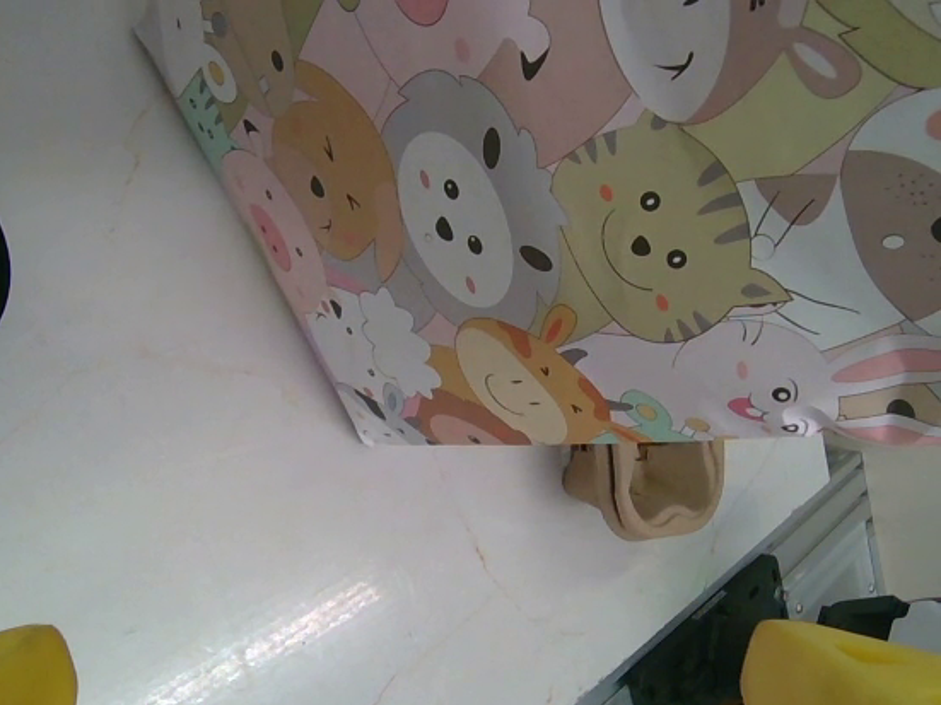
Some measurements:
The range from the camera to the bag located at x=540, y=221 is 16.6 cm.
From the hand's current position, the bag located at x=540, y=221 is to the right.
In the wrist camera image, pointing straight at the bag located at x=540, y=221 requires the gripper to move up.
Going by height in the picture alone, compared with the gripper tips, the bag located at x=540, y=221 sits higher.
